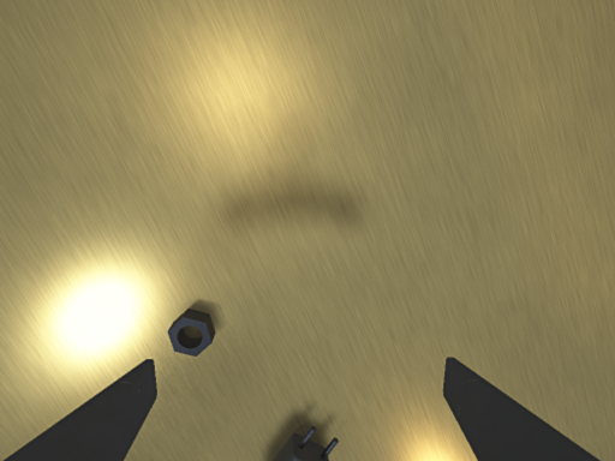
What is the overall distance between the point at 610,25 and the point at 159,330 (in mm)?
342

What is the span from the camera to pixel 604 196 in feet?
0.86

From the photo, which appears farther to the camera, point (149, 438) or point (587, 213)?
point (149, 438)

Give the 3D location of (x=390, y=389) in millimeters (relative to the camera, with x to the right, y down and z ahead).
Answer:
(61, 117, 293)

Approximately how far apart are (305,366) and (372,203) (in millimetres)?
126

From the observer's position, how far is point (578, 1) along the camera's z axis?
0.765 feet

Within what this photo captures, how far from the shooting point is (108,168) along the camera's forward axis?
24.5cm

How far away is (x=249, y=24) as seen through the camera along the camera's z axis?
0.23m

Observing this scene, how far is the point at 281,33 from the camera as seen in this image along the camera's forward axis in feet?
0.76

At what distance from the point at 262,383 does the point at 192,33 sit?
0.765ft

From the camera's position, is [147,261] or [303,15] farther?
[147,261]

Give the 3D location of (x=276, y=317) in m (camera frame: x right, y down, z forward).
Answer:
(-0.021, 0.060, 0.275)

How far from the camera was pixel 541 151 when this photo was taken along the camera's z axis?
25.4 centimetres

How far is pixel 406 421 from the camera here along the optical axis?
11.82 inches

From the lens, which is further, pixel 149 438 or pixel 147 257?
pixel 149 438

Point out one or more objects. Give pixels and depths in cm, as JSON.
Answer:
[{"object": "nut", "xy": [187, 341], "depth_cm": 27.0}]

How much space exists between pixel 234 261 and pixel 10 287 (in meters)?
0.15

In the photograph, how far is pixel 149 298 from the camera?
267 mm
